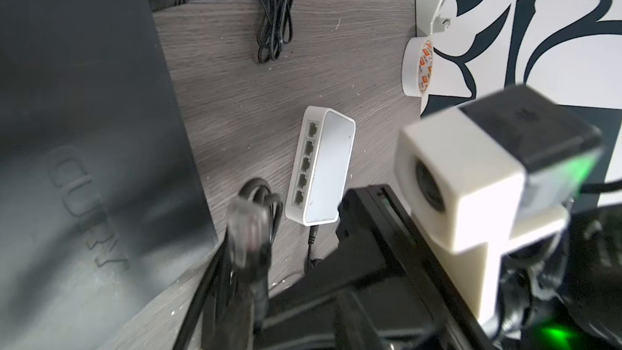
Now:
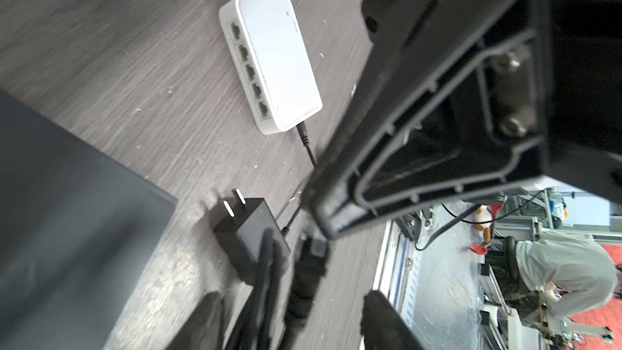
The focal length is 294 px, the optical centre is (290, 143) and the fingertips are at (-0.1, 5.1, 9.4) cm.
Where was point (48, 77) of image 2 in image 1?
[190, 96]
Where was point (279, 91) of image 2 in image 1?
[318, 192]
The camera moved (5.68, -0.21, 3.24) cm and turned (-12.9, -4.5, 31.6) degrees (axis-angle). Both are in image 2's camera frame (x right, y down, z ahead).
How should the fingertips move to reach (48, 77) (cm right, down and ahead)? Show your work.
Match in image 1: (190, 96)
Lens distortion: small
Without the rotation = (190, 96) rotated by (12.9, 4.5, -31.6) degrees = (183, 86)
Parallax in x = 183 − 48 = 135 px
Pixels from centre = 183 − 290 = -107 px
Depth = (focal length × move right − pixels from centre × move ahead) / parallax = (294 × 5.68 − (-107) × 3.24) / 135 = (1669.92 − (-346.68)) / 135 = 2016.6 / 135 = 14.9 cm
Right of the camera ≈ -12.3 cm
Down from the camera ≈ -3.2 cm
Offset = (right, down, depth) − fingertips = (-12.3, -3.2, 14.9) − (-0.1, 5.1, 9.4) = (-12.2, -8.3, 5.5) cm
If I closed now, would that point be between the fingertips? no
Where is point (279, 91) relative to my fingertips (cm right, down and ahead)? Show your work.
Match in image 1: (318, 192)
Lens distortion: small
Without the rotation = (318, 192) rotated by (12.9, 4.5, -31.6) degrees = (344, 100)
Parallax in x = 344 − 279 = 65 px
Pixels from centre = 344 − 290 = 54 px
Depth = (focal length × move right − pixels from centre × move ahead) / parallax = (294 × 5.68 − 54 × 3.24) / 65 = (1669.92 − 174.96) / 65 = 1494.96 / 65 = 23.0 cm
Right of the camera ≈ -0.8 cm
Down from the camera ≈ -3.8 cm
Offset = (right, down, depth) − fingertips = (-0.8, -3.8, 23.0) − (-0.1, 5.1, 9.4) = (-0.7, -8.9, 13.6) cm
If I closed now, would that point be between the fingertips? no
